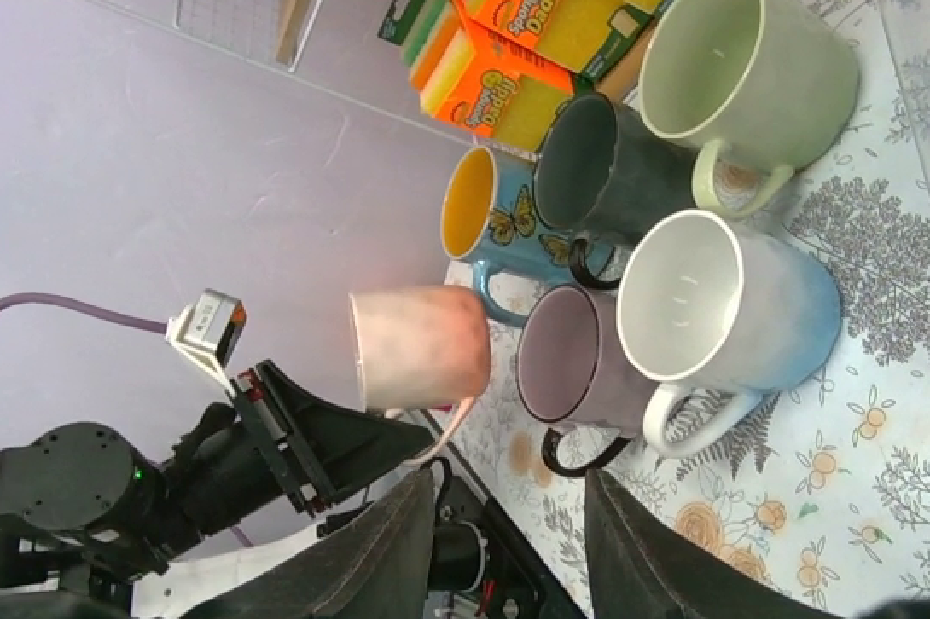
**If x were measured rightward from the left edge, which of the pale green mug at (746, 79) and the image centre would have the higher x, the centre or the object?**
the object

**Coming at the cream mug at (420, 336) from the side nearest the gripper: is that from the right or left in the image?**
right

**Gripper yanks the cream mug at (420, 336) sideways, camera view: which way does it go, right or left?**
right

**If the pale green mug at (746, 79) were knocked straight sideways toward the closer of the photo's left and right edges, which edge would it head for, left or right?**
right

